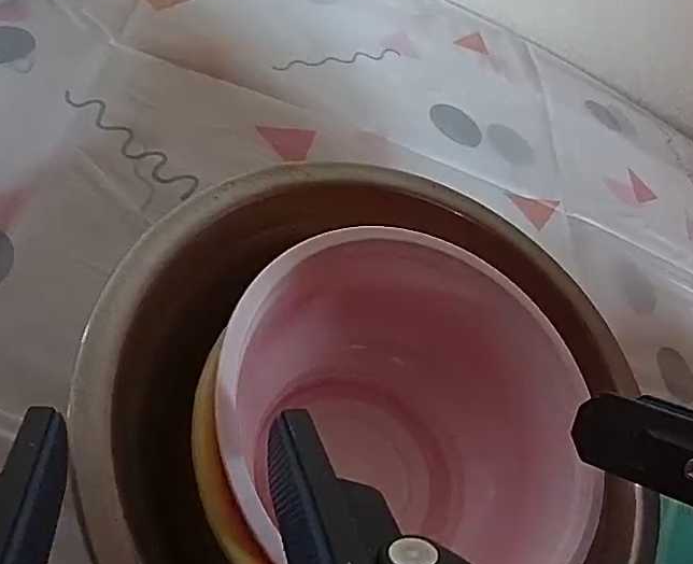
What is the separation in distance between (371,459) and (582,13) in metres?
0.38

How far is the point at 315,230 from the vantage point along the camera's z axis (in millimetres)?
200

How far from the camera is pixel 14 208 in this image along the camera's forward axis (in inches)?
8.33

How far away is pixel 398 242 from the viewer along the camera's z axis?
189 mm

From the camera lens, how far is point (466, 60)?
38.7 centimetres

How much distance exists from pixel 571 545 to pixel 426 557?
10.4 centimetres

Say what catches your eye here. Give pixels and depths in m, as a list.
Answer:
- pink plastic bowl [418,395]: 0.212 m
- yellow bowl [222,534]: 0.132 m
- wide stainless steel basin [127,534]: 0.123 m

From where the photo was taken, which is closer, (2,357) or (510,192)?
(2,357)

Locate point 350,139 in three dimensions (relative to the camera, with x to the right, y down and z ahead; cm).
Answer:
(0.3, -6.5, 30.0)

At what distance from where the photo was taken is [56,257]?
20.8cm

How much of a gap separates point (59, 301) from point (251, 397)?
0.261 ft

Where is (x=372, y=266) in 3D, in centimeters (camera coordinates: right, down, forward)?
(0.8, -0.4, 19.0)

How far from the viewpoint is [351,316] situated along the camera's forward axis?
0.20m

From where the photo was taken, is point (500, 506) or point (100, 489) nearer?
point (100, 489)

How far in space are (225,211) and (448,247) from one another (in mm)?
66

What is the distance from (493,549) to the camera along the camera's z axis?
0.18 meters

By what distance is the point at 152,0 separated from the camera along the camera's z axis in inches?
12.11

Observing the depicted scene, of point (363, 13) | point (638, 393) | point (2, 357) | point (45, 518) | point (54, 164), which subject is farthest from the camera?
point (363, 13)
